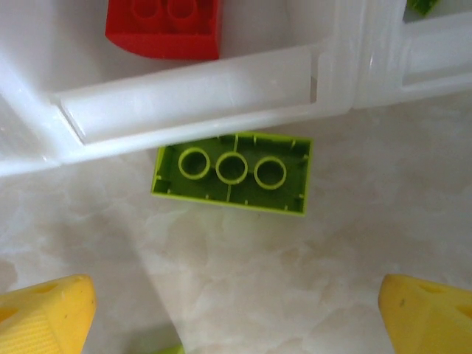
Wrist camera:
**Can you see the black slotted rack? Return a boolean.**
false

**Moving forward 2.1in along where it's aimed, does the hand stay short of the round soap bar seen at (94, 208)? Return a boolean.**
not found

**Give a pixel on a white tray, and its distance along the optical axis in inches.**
(198, 104), 4in

